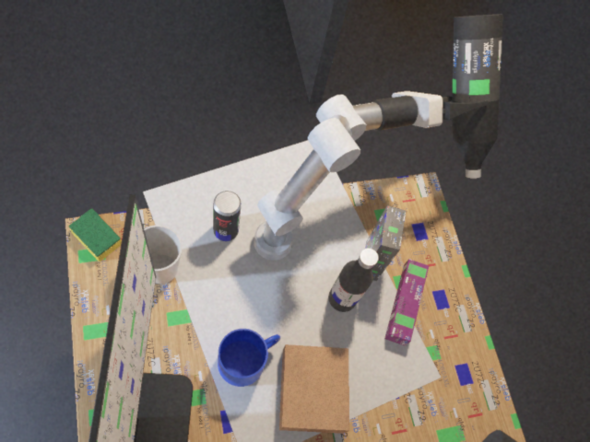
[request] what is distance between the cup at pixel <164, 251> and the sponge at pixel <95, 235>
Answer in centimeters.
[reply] 14 centimeters
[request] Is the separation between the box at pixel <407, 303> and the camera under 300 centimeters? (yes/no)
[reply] Yes
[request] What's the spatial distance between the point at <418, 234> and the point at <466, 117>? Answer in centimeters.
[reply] 28 centimeters
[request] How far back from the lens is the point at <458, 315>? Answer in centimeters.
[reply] 125 centimeters
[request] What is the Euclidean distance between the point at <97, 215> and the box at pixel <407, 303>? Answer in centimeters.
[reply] 64 centimeters
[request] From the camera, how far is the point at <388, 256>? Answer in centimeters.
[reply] 113 centimeters
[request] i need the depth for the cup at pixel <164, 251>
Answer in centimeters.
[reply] 121 centimeters
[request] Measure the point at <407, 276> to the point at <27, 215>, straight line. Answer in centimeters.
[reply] 137 centimeters
